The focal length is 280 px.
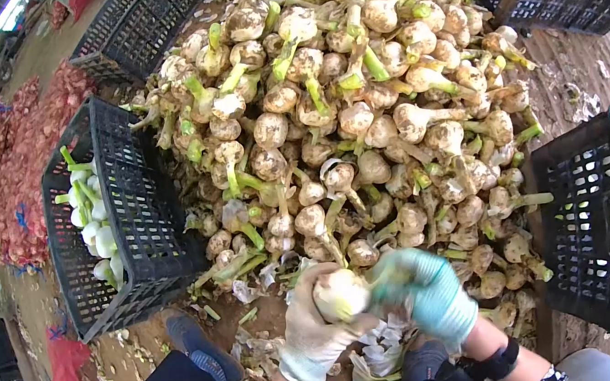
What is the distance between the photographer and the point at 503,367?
19.6 centimetres

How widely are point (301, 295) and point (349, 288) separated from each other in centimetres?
5.2

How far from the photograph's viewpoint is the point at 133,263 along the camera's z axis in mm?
365

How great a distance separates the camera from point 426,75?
349 millimetres

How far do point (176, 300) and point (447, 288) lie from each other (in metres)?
0.574

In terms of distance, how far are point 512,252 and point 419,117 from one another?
30.4 cm

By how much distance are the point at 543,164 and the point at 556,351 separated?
1.196 feet

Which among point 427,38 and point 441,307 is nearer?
point 441,307

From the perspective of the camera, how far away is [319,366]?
9.61 inches

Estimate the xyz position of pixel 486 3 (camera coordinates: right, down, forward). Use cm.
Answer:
(36.9, -44.2, 42.8)

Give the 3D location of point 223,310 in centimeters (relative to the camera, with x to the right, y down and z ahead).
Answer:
(-18.7, 24.8, 55.0)

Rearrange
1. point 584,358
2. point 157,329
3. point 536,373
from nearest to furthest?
point 536,373 < point 584,358 < point 157,329

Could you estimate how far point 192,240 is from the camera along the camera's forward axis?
0.559 meters

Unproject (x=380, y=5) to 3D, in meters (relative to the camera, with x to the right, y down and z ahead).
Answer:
(0.088, -0.262, 0.320)

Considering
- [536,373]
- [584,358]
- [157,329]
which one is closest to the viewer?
[536,373]

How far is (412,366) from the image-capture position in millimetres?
402

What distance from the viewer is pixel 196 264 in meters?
0.550

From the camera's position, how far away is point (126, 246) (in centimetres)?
37.8

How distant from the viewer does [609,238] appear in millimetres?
185

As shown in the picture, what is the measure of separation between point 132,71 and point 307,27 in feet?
1.918

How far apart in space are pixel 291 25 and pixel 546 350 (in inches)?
28.05

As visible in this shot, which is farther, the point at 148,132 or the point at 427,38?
the point at 148,132
